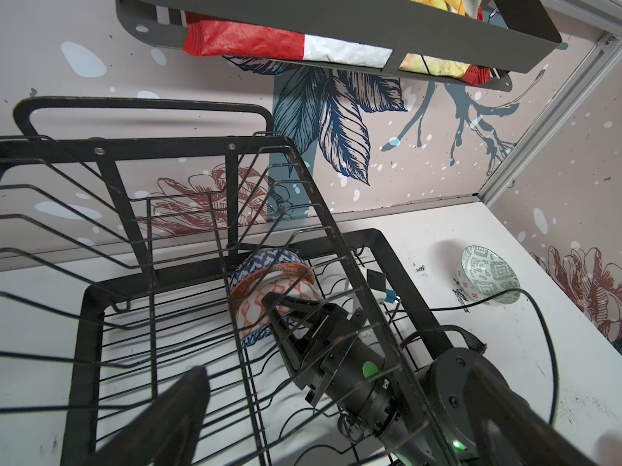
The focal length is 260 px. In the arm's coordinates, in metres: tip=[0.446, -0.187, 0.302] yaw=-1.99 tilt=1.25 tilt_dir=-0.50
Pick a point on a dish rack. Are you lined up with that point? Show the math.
Dish rack: at (130, 296)
Going straight down, the gripper lands at: (270, 464)
Gap right in the image ≈ -0.202 m
Gap up in the image ≈ 0.150 m
Image right, in the arm's axes = (cos(yaw), sin(yaw)) = (cos(-1.99), sin(-1.99)) = (-0.407, -0.913)
Image up, in the arm's axes = (-sin(yaw), cos(yaw)) = (0.913, -0.407)
Move = gap right × image right + gap up × image up = -0.202 × (-0.407, -0.913) + 0.150 × (0.913, -0.407) = (0.219, 0.123) m
New position = tip + move = (0.446, -0.187) + (0.219, 0.123) = (0.665, -0.064) m
Length of the move = √(0.219² + 0.123²) = 0.251 m
Lined up (within 0.02 m)? 0.251 ≥ 0.02, so no
